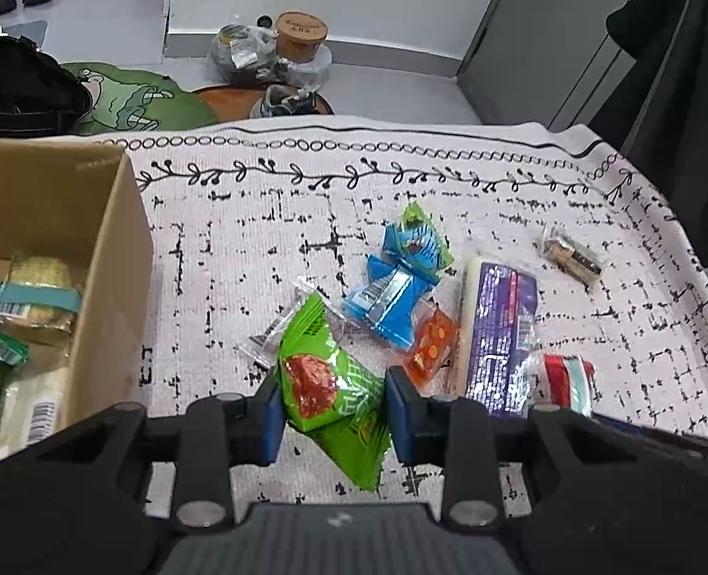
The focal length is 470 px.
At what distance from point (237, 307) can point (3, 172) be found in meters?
0.149

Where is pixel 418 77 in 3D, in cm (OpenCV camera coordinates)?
(20.5, -64.4, 132.4)

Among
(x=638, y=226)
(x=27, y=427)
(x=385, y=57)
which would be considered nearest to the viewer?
(x=27, y=427)

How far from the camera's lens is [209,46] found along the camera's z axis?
42.37 inches

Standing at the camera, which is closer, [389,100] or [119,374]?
[119,374]

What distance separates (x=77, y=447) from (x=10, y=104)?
92.5 cm

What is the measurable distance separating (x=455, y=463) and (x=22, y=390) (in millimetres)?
195

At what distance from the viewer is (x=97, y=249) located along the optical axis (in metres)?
0.154

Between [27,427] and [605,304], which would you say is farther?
[605,304]

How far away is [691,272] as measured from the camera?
0.313 meters

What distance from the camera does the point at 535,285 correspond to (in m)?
0.270

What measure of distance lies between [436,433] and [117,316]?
13.8cm

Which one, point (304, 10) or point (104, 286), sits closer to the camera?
point (104, 286)

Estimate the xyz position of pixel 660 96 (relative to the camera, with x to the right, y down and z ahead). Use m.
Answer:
(0.318, -0.191, 0.372)

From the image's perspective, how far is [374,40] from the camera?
48.32 inches

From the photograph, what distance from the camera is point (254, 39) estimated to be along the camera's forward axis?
97.2 centimetres

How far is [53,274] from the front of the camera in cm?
21.3

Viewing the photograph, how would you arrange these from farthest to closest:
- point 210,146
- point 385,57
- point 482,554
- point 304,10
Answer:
point 385,57 → point 304,10 → point 210,146 → point 482,554

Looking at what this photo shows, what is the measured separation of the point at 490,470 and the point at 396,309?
0.582ft

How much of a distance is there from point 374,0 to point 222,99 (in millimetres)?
519

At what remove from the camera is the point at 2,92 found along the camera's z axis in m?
0.647

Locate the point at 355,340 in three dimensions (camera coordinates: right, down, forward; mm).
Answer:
(1, 30, 263)

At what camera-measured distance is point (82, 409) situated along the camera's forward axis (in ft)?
0.437
